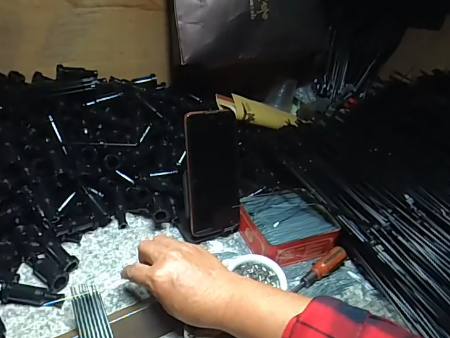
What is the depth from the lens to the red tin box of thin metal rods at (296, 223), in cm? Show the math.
Edge pixels: (239, 227), (340, 227)
Actual size parallel to the image plane: about 14.6 cm
Size in pixels = 340 - 239 = 101 px
Focal length: about 360 px
Depth = focal length * actual size / size in pixels = 360 * 14.6 / 101 = 52.0 cm
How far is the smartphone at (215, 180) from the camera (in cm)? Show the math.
Edge pixels: (207, 110), (212, 234)
Actual size parallel to the image plane: about 16.8 cm
Size in pixels = sqrt((212 - 207)^2 + (234 - 110)^2) = 124 px
Depth = focal length * actual size / size in pixels = 360 * 16.8 / 124 = 48.8 cm
